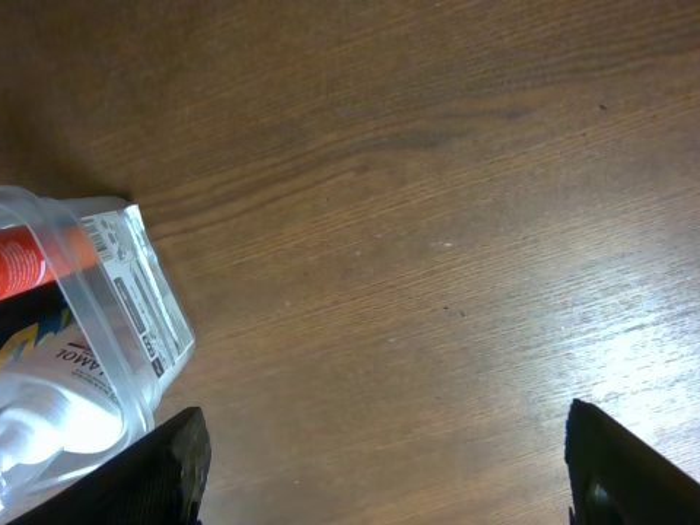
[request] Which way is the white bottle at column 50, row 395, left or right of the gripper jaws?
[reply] left
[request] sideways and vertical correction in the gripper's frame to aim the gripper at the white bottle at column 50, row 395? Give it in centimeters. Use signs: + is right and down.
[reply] -14.2, 6.9
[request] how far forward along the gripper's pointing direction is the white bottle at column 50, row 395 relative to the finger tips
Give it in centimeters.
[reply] 9.1
